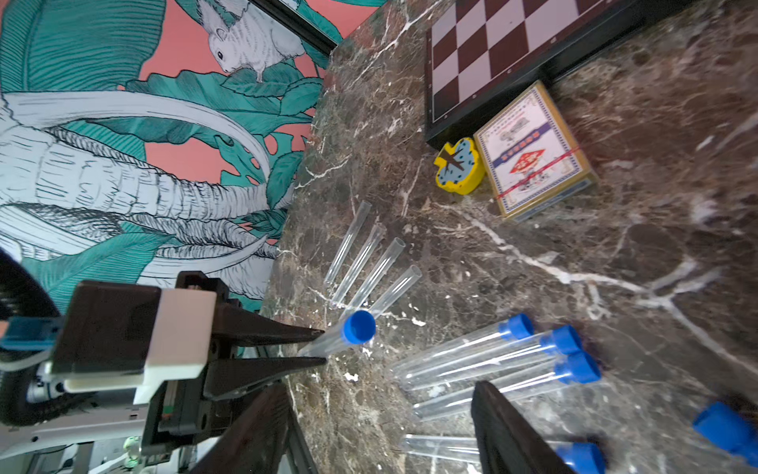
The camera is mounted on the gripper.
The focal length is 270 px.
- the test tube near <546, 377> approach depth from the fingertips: 0.059 meters
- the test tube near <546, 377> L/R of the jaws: right
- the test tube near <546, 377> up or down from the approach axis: down
